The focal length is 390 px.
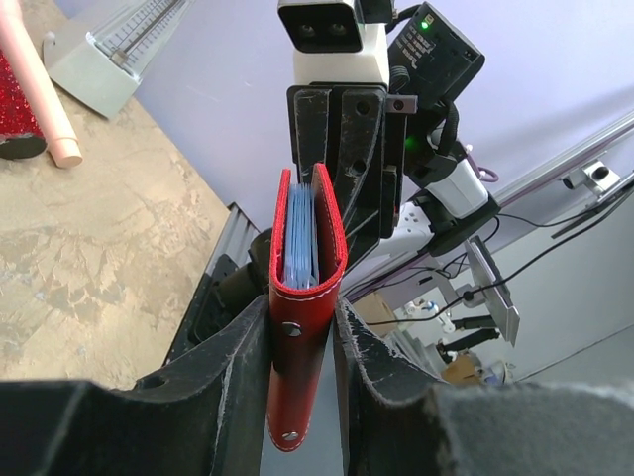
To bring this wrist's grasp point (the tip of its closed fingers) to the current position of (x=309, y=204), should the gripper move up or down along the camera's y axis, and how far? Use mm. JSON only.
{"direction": "up", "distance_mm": 38}

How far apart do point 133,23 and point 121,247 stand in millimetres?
286

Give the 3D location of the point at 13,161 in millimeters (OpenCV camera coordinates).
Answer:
(-287, -74, 353)

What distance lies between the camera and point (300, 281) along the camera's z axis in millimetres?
115

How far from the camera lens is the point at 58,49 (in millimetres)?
472

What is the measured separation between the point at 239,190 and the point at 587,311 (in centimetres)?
287.3

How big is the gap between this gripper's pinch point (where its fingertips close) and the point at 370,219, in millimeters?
119

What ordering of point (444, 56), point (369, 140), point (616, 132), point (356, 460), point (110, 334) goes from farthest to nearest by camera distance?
point (616, 132) > point (110, 334) > point (444, 56) > point (369, 140) > point (356, 460)

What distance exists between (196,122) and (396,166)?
1.810 feet

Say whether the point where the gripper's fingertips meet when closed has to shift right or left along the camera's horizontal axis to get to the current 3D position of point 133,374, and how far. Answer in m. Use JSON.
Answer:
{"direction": "left", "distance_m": 0.161}

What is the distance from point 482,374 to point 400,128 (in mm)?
2905

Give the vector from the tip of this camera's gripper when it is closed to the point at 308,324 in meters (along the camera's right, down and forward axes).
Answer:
(0.004, 0.001, -0.030)

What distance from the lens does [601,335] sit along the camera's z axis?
281.2 cm

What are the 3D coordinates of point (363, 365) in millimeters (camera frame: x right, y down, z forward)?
(9, 27, 83)

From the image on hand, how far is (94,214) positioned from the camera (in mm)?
410

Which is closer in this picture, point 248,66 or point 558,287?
point 248,66

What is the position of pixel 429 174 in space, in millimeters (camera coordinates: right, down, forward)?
(99, -62, 359)

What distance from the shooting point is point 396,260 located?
0.83 metres

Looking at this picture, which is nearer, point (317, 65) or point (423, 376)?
point (423, 376)

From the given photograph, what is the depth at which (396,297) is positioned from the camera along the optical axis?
98.8 centimetres

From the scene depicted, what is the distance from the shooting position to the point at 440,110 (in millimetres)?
324

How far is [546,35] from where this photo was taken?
65.2cm

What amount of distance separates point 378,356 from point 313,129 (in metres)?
0.17

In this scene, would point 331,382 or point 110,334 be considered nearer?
point 110,334

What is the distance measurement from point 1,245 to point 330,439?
1.584 feet

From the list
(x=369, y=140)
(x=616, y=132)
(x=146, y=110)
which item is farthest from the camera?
(x=616, y=132)

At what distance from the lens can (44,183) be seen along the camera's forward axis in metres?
0.37
